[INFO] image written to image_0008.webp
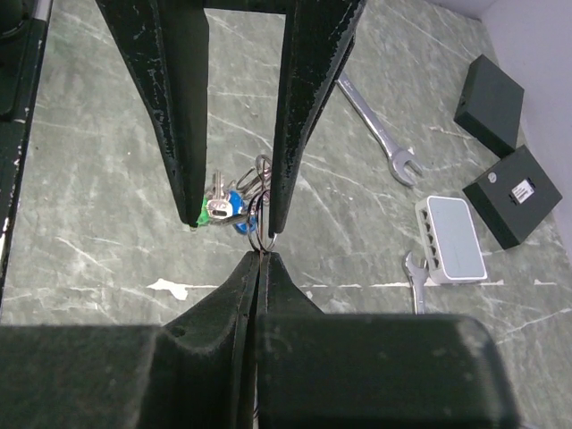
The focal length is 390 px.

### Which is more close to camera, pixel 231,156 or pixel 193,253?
Pixel 193,253.

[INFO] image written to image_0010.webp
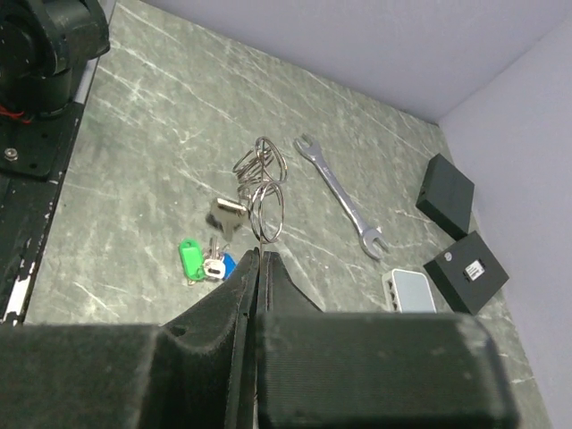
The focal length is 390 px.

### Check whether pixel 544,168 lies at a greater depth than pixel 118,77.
Yep.

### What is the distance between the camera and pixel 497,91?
79.7 cm.

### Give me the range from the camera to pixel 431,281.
60.5 cm.

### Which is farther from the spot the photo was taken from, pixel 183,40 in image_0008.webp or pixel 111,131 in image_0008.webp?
Pixel 111,131 in image_0008.webp.

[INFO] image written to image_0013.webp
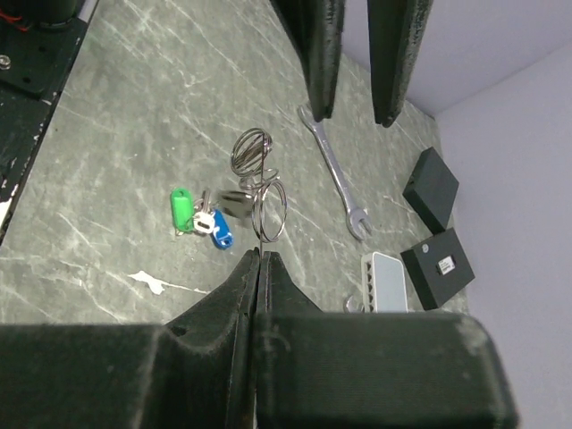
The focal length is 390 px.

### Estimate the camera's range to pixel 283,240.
48.1 cm.

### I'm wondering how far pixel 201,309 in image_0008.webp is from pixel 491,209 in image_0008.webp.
52.0 cm.

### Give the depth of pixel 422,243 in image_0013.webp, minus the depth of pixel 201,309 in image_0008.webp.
54.7 cm.

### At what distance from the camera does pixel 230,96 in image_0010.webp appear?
58.6 cm.

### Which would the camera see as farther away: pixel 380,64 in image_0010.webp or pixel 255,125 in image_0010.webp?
Pixel 380,64 in image_0010.webp.

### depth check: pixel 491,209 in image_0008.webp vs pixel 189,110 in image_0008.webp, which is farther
Pixel 491,209 in image_0008.webp.

